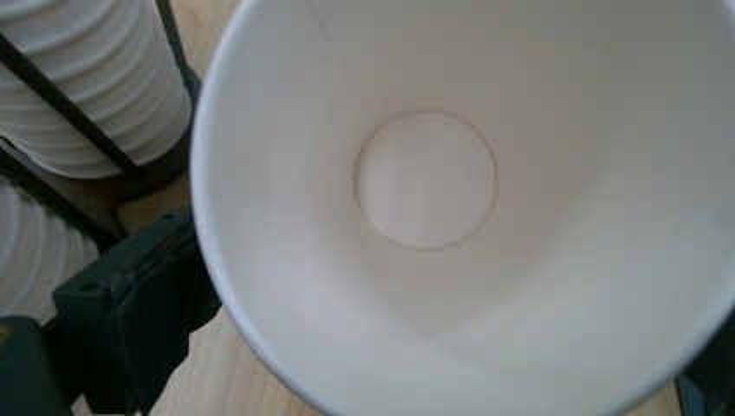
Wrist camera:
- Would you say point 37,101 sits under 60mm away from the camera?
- no
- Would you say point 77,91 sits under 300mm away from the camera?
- yes
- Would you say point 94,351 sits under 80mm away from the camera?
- yes
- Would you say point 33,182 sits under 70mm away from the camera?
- no
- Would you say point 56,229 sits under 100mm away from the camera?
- no
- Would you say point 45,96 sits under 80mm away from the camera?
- no
